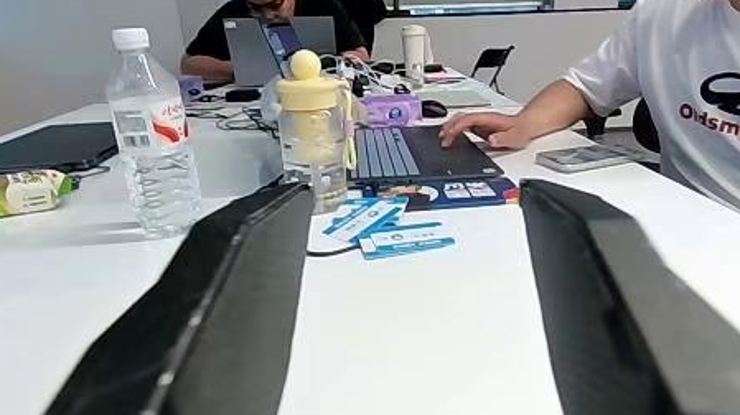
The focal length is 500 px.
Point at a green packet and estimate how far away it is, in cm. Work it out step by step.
Location: (23, 191)
Opposite edges: (14, 173), (20, 213)
Span in pixels = sqrt((20 - 14)^2 + (213 - 173)^2) = 40 px
Actual span: about 5.4 cm
Distance from the camera = focal length * actual span / span in pixels = 500 * 5.4 / 40 = 67.5 cm
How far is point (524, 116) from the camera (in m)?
0.93
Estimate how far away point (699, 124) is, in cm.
77.4
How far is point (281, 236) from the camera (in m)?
0.09
